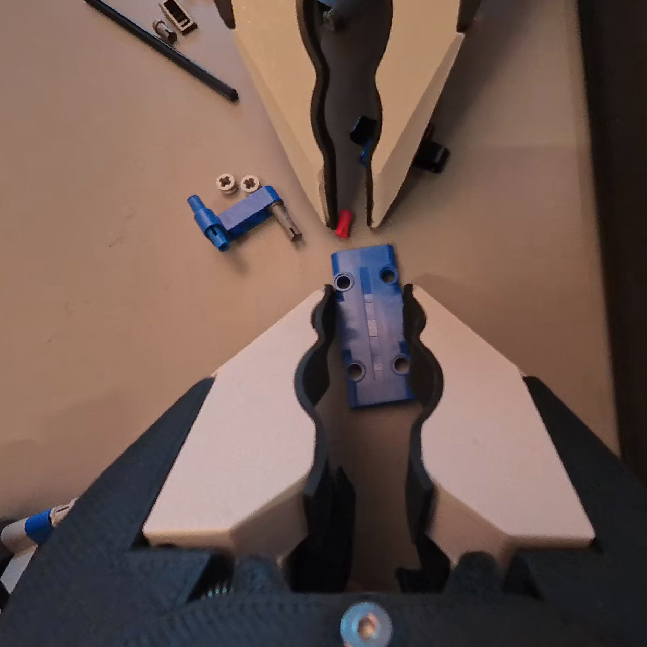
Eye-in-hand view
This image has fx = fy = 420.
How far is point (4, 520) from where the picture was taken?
Point (4, 520) sits about 0.145 m away.
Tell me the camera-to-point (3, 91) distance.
About 0.206 m from the camera.
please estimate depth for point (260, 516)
Maybe 0.066 m.
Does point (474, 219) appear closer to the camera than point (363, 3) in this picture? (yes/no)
yes
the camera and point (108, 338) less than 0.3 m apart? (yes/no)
yes
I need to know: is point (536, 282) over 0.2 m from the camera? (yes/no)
no
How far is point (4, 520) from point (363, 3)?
I'd say 0.238 m.
